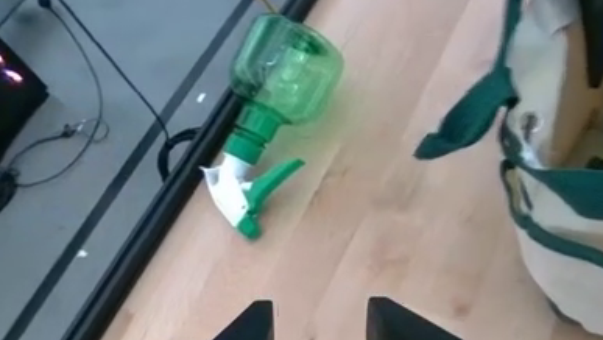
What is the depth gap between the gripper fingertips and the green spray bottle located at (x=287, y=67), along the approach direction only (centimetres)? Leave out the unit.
33

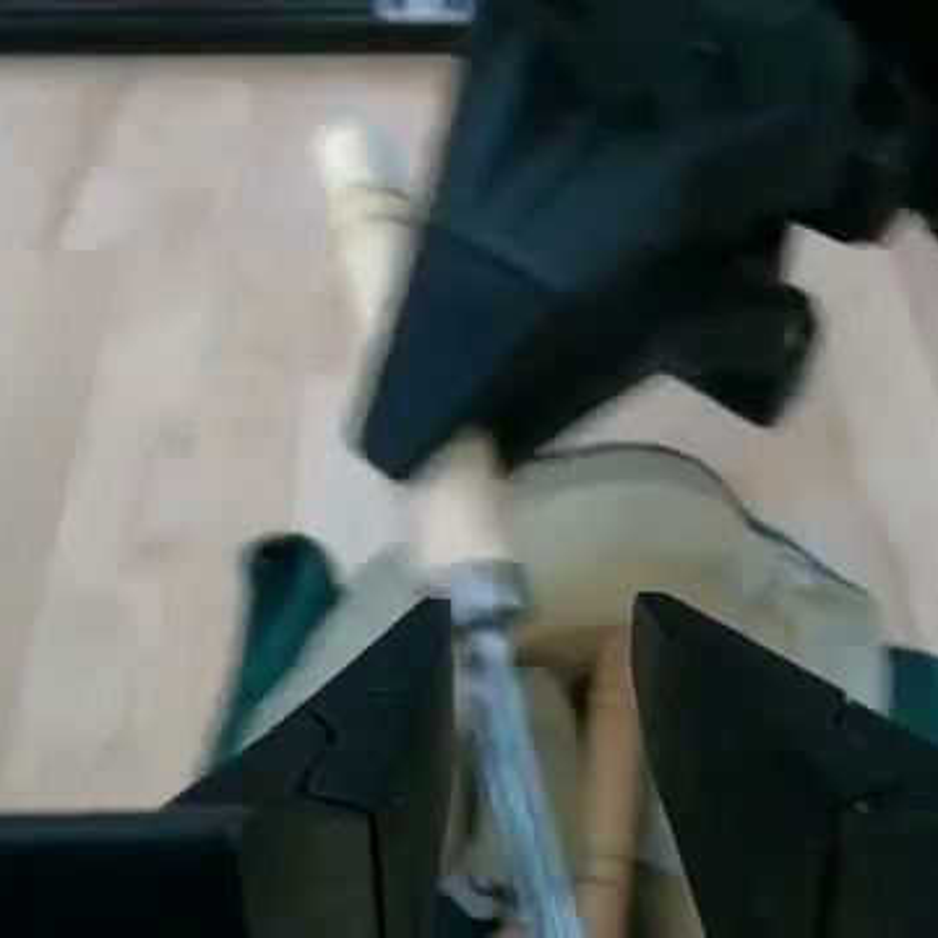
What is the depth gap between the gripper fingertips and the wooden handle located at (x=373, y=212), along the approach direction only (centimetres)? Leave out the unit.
6

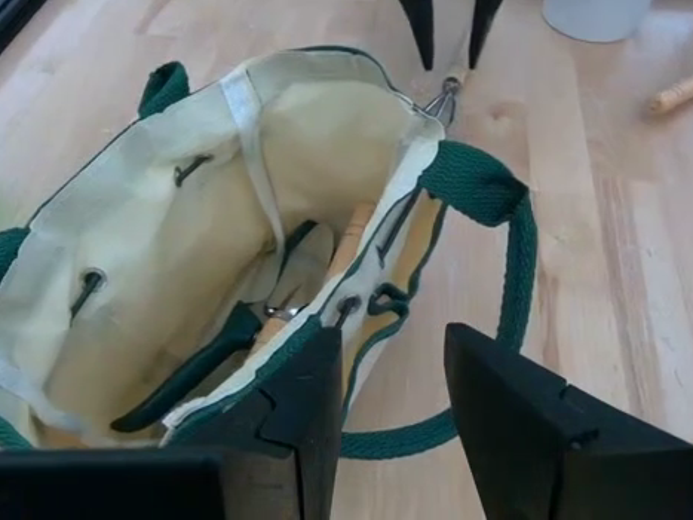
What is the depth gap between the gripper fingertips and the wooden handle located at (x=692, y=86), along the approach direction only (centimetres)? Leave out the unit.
33

